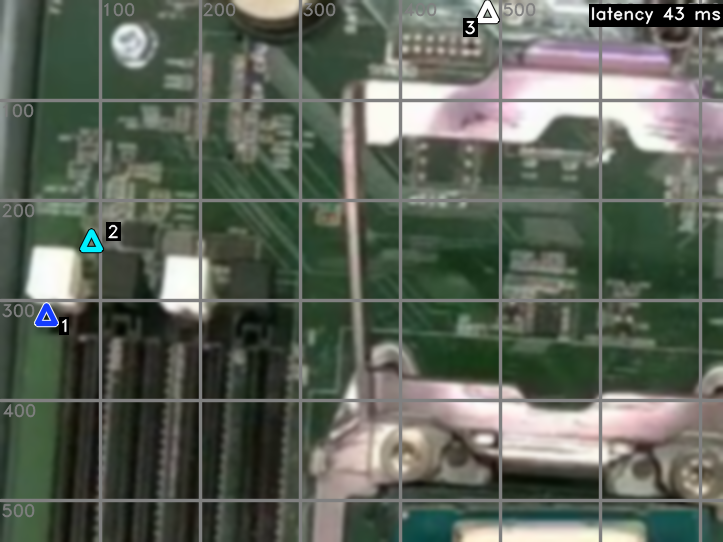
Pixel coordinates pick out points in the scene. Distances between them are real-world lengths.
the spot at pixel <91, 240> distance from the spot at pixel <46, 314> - 0.7 inches
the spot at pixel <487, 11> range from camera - 6.9 inches
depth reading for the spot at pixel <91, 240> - 7.2 inches
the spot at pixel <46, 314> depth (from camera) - 6.7 inches
